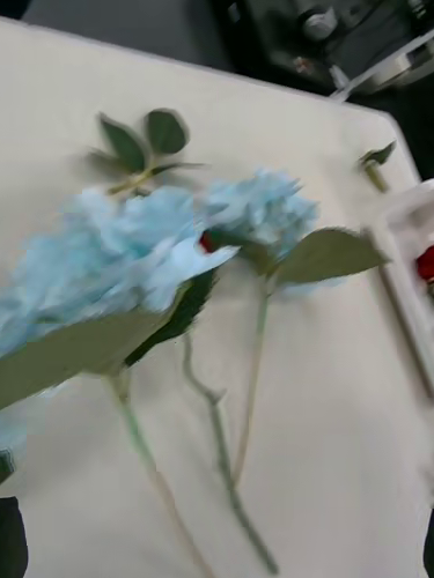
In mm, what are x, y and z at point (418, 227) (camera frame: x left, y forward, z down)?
(-394, 876, -122)

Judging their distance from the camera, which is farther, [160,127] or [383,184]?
[383,184]

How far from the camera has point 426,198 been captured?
0.719 m

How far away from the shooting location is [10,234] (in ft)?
1.011

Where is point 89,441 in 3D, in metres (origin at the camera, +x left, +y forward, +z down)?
(0.084, 0.303, 0.101)

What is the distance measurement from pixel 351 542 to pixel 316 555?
0.062 m

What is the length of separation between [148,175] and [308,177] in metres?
0.305

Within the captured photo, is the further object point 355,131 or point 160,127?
point 355,131

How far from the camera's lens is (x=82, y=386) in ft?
1.020

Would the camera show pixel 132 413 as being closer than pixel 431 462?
Yes

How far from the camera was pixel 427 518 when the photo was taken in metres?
0.586

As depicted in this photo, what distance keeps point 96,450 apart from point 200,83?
413 millimetres

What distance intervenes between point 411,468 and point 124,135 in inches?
21.35

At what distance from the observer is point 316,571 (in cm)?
41.2

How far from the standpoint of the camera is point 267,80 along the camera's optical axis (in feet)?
6.845

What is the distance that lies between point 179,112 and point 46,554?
1.337 feet

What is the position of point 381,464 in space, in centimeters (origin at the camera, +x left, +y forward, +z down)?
(-20.0, 54.7, 21.4)

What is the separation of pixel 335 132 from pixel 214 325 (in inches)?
19.70

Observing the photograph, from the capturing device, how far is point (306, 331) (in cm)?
51.9

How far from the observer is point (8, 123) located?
1.090 ft

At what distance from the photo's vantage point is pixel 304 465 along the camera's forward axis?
0.446 metres

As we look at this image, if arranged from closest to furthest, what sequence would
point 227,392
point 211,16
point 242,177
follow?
point 227,392, point 242,177, point 211,16

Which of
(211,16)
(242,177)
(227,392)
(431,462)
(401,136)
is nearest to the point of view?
(227,392)
